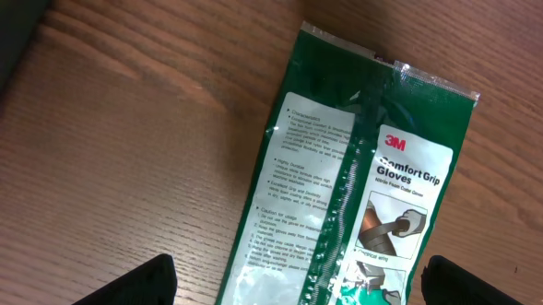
Which ways, and how much each, should the gripper shift so its fingertips land on the packet at pixel column 367, row 124? Reply in plain English.
49 millimetres to the right, 7 millimetres up and 128 millimetres forward in the hand's frame.
